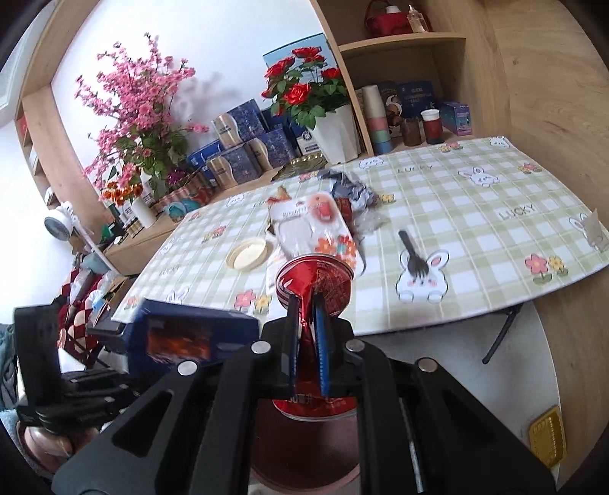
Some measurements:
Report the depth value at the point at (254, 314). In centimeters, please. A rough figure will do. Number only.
35
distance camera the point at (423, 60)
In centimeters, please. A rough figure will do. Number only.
66
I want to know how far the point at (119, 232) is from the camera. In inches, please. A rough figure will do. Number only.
57
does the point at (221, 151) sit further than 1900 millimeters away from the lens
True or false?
False.
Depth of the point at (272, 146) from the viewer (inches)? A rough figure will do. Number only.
37
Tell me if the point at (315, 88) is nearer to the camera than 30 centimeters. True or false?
False.
